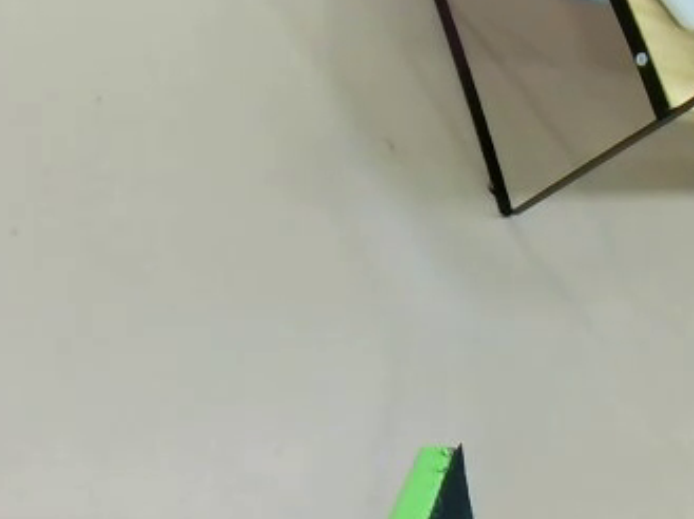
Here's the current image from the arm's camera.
[request] Less than 0.2 m between the lens and point column 51, row 482? Answer in JSON.
[reply] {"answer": false}
[request] the depth at the bare worktop @ column 199, row 258 in m? Answer in JSON.
[reply] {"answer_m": 0.447}
[request] how far the bare worktop @ column 199, row 258 from point column 49, row 129
(in m) Answer in JSON.
[reply] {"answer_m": 0.119}
[request] What's the spatial distance between point column 511, row 357 and point column 306, row 300 in m? Answer in JSON.
[reply] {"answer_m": 0.156}
[request] What's the z-distance of point column 72, row 70 from the camera in m? Answer in JSON.
[reply] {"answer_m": 0.438}
[request] Compute the norm of the vector from point column 51, row 482 to point column 72, row 70. (in m) Answer in JSON.
[reply] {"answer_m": 0.243}
[request] Distance between point column 127, row 195 and point column 62, row 216 please
(in m) Answer in JSON.
[reply] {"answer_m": 0.043}
[request] Along the optical axis, what's the offset from point column 127, row 195 to point column 511, row 357 in m? Answer in JSON.
[reply] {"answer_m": 0.083}
